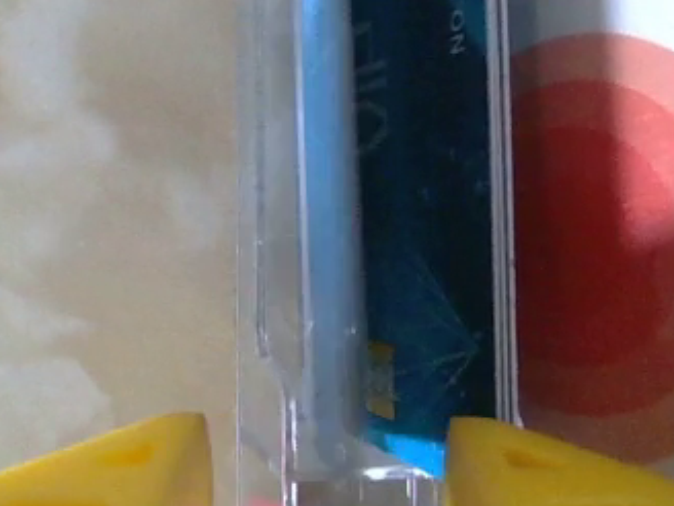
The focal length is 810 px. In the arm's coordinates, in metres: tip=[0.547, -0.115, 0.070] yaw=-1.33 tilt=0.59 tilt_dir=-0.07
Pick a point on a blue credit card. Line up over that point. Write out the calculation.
Blue credit card: at (432, 194)
Spot straight below the gripper: (272, 386)
Offset right in the image ≈ 0.012 m
Offset up in the image ≈ 0.030 m
Image right, in the arm's axes = (cos(yaw), sin(yaw)) = (cos(-1.33), sin(-1.33)) = (0.238, -0.971)
Image up, in the arm's axes = (-sin(yaw), cos(yaw)) = (0.971, 0.238)
Move = offset right × image right + offset up × image up = 0.012 × (0.238, -0.971) + 0.030 × (0.971, 0.238) = (0.032, -0.005) m
New position = tip + move = (0.547, -0.115) + (0.032, -0.005) = (0.579, -0.120) m
Distance to move = √(0.032² + (-0.005)²) = 0.032 m
Lined up to begin with (within 0.02 m)? 0.032 ≥ 0.02, so no
